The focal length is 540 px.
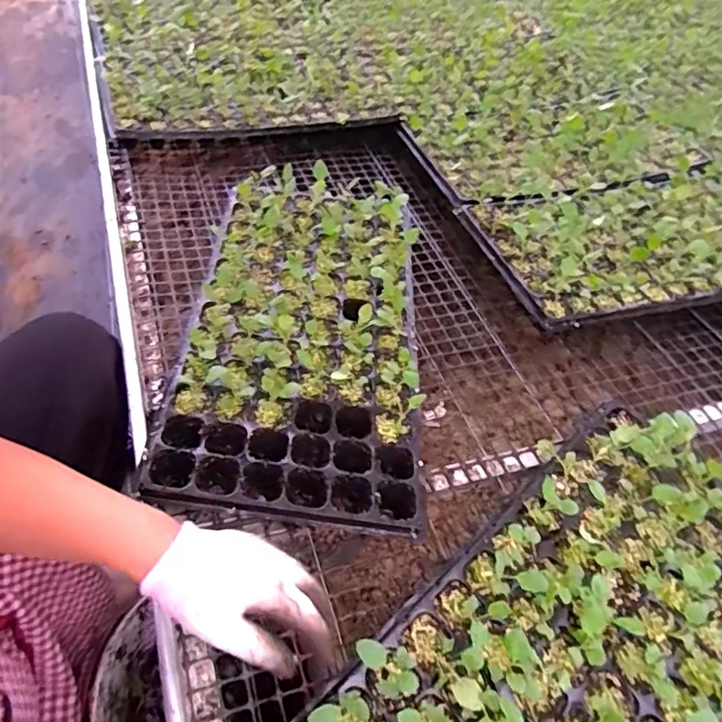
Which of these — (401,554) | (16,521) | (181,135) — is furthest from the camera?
(401,554)

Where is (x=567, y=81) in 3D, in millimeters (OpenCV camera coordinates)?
(411, -565, 1147)

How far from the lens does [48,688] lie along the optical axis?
53.6 centimetres

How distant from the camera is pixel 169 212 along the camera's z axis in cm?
77.9

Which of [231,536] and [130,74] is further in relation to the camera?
[130,74]

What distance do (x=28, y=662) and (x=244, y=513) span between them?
270 millimetres

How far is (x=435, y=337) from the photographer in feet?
3.448

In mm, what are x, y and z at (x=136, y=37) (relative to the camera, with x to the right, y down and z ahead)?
(-411, -589, 950)

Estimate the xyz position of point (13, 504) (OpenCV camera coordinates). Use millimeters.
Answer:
(-241, 100, 354)

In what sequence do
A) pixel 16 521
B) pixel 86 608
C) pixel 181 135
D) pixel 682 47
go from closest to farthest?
pixel 16 521, pixel 86 608, pixel 181 135, pixel 682 47

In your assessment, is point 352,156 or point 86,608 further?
point 352,156

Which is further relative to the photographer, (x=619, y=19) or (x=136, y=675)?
(x=619, y=19)

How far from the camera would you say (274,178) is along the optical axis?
0.775m

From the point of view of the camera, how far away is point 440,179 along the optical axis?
93.5cm

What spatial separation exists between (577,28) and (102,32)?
3.370ft

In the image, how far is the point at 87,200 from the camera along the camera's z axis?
1.260m

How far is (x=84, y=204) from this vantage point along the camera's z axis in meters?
1.245

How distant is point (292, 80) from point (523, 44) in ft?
1.849

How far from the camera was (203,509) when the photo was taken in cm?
48.8

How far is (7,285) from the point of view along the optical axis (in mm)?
1093

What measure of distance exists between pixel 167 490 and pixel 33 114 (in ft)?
4.621

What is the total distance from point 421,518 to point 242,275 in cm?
35.9

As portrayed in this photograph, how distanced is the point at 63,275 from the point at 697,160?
125.6 centimetres
